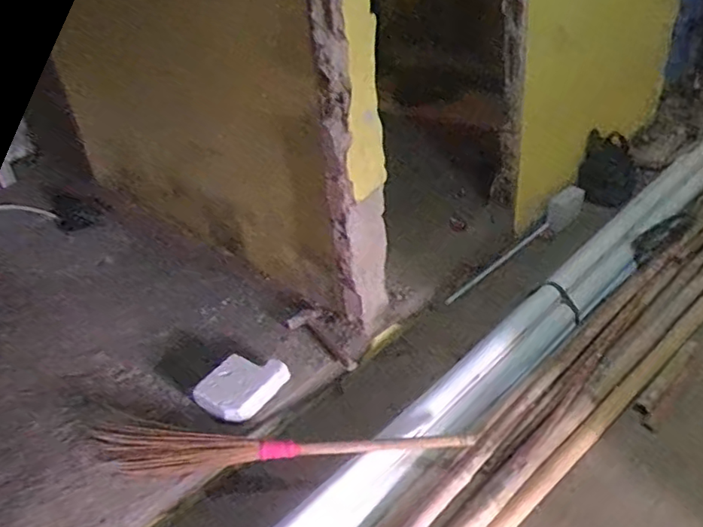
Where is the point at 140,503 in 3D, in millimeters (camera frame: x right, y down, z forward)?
(-558, 634, 1538)

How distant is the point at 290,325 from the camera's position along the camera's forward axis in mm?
2131

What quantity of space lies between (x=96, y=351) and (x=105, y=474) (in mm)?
669

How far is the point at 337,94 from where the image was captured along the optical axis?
5.052 feet

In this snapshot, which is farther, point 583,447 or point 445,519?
point 583,447

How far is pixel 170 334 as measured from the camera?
2.257 metres

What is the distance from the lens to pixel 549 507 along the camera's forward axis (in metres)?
1.564

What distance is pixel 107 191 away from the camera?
2.037 meters

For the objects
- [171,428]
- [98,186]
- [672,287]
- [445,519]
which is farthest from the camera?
[672,287]

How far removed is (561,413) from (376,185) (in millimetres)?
881

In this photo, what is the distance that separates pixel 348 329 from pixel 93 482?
0.912m

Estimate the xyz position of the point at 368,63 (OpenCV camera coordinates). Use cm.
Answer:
(4.5, -53.4, 155.5)

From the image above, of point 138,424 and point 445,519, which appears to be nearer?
point 445,519

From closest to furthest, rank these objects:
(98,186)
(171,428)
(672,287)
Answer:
1. (171,428)
2. (98,186)
3. (672,287)

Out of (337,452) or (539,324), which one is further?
(539,324)

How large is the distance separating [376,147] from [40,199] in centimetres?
150.6

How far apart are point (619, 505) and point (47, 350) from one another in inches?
75.45

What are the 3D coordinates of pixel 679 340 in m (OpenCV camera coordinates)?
(1.134, 0.267, 2.013)

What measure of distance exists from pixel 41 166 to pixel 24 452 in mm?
1029

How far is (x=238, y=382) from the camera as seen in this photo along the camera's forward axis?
180.0 centimetres

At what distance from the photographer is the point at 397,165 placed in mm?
1948

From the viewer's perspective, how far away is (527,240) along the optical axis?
8.223 ft

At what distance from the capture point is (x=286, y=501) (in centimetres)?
165.0
